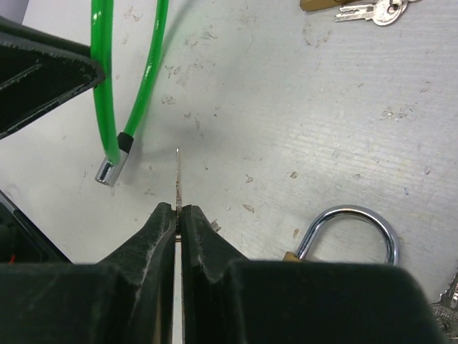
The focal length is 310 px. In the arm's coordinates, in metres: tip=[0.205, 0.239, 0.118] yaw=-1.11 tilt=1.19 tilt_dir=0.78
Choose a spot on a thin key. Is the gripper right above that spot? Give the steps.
Thin key: pixel (453, 322)
Where the gripper would land: (274, 218)
Gap right in the image ≈ 0.099 m
Gap up in the image ≈ -0.060 m
Image right, in the arm's axes = (cos(yaw), sin(yaw)) = (cos(-1.11), sin(-1.11)) = (0.445, -0.896)
Image up, in the arm's axes = (-sin(yaw), cos(yaw)) = (0.896, 0.445)
Move = gap right × image right + gap up × image up = 0.099 × (0.445, -0.896) + (-0.060) × (0.896, 0.445) = (-0.010, -0.115) m
New position = tip + move = (0.205, 0.239) + (-0.010, -0.115) = (0.195, 0.124) m
Length of the move = √((-0.010)² + (-0.115)²) = 0.115 m
Lined up (within 0.02 m)? 0.115 ≥ 0.02, so no
